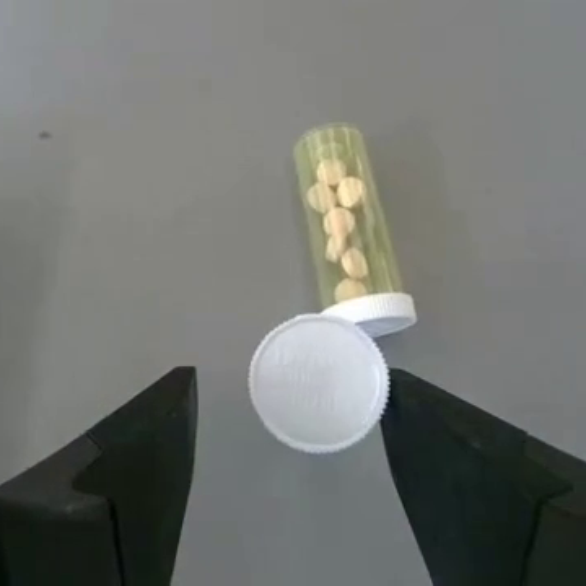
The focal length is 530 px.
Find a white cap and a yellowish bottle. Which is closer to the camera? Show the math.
White cap: pixel (319, 375), depth ≈ 9.6 cm
Yellowish bottle: pixel (365, 298), depth ≈ 14.2 cm
Comparison: 9.6 < 14.2
Closer to the camera: white cap
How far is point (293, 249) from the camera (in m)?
0.168
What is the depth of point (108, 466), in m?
0.065
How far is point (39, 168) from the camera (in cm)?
18.0
